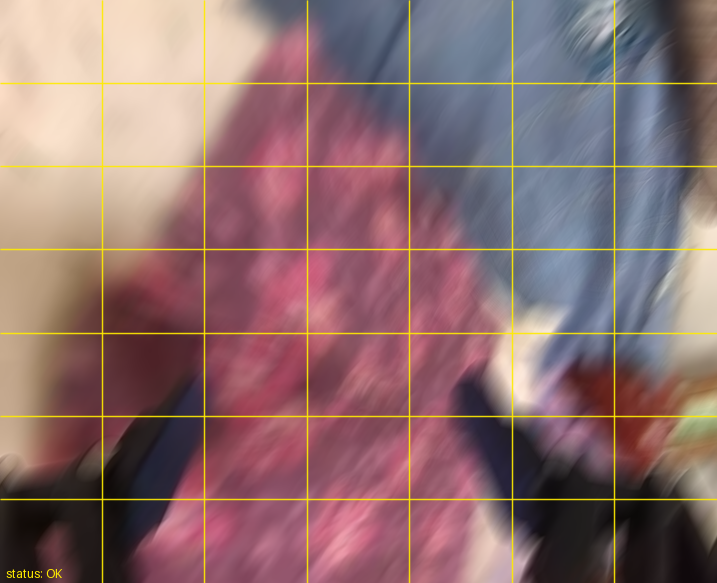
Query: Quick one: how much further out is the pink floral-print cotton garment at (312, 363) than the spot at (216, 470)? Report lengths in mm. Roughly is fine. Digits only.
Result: 75
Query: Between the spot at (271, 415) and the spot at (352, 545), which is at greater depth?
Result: spot at (352, 545)
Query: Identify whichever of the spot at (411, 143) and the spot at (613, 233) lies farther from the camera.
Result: spot at (613, 233)
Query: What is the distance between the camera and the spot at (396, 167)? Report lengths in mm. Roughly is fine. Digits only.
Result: 332
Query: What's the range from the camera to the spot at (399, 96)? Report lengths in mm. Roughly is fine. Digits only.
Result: 359
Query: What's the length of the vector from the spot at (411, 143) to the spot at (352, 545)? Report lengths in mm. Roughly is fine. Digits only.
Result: 376
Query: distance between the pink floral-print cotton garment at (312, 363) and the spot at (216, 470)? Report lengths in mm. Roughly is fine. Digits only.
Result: 89
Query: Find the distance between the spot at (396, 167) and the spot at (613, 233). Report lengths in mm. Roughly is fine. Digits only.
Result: 402
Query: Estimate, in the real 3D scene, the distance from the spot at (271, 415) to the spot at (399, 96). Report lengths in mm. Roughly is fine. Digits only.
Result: 317
